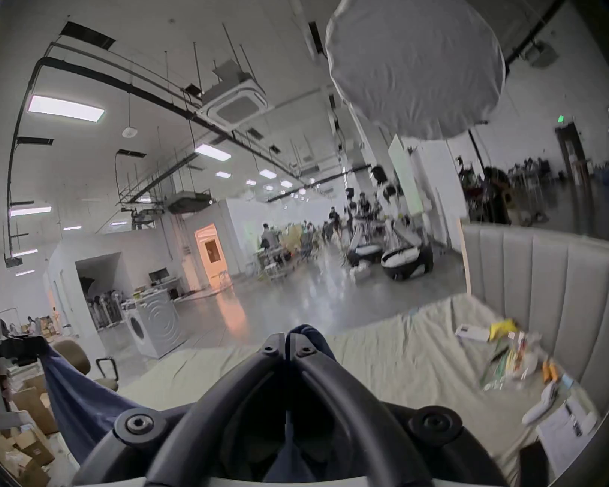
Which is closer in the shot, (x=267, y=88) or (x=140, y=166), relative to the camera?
(x=267, y=88)

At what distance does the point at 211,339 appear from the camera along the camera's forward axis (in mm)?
2681

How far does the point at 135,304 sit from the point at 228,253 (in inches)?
207.74

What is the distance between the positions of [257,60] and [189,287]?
746.4 cm

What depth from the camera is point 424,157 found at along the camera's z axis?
9.656 ft

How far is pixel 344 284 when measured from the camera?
11.392ft

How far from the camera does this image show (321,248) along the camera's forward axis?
7078 millimetres

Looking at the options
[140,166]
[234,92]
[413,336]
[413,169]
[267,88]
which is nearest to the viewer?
[413,336]

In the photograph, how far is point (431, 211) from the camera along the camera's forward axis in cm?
345.4

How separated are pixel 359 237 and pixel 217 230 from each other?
208.95 inches

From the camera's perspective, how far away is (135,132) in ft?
7.409

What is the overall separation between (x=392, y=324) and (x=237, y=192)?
26.665ft

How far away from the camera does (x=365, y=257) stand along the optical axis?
12.746ft

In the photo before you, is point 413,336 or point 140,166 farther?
point 140,166

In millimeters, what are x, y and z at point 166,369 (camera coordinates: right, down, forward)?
(-867, 815, 1003)

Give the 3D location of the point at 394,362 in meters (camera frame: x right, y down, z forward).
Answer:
(0.346, 0.445, 0.679)

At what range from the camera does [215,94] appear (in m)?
2.543

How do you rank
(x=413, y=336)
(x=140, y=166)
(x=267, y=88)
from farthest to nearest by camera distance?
(x=140, y=166) → (x=267, y=88) → (x=413, y=336)

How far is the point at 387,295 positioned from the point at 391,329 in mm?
1687

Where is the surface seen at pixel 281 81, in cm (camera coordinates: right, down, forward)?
(-54.5, -454.3, 480.0)

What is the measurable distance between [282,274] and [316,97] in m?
5.704

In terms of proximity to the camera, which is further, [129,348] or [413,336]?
[129,348]

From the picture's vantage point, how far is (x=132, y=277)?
546.9cm
